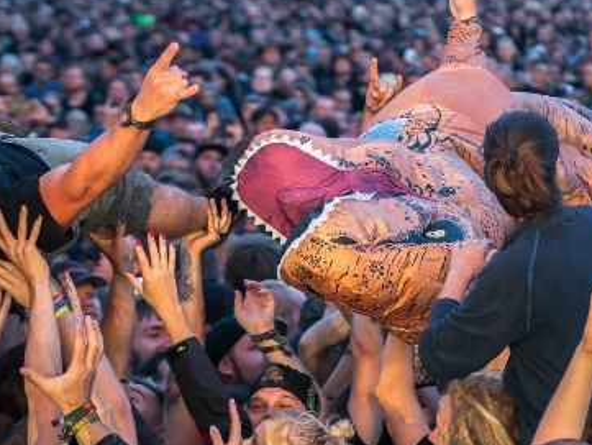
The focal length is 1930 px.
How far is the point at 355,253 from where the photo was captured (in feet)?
19.0

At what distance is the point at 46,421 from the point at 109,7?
85.8ft

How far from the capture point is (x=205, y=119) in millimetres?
15785

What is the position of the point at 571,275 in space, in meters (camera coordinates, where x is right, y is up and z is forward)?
(0.73, -0.14, 5.10)

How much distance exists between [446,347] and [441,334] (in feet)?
0.12

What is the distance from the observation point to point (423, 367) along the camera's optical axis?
523 centimetres

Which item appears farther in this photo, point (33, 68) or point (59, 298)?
point (33, 68)

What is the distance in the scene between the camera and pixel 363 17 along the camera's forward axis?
93.1ft

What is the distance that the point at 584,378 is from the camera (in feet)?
14.8

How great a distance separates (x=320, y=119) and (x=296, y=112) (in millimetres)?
394

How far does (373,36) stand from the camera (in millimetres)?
26798

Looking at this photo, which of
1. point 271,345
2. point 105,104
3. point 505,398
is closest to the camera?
point 505,398

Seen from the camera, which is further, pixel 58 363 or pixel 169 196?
pixel 169 196

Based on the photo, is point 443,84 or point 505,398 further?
point 443,84

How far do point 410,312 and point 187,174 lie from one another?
4.51 m

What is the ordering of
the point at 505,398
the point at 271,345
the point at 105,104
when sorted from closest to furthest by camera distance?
the point at 505,398, the point at 271,345, the point at 105,104

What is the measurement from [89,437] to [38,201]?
1465 millimetres

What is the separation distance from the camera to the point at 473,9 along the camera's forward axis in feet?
23.6

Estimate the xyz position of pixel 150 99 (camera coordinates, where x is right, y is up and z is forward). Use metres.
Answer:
(-0.42, 0.36, 5.67)

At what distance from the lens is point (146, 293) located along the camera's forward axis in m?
5.97

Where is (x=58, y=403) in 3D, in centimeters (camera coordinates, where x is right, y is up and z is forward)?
(-60, -46, 500)

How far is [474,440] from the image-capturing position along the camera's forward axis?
486 cm

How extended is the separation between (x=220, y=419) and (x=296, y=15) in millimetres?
23581
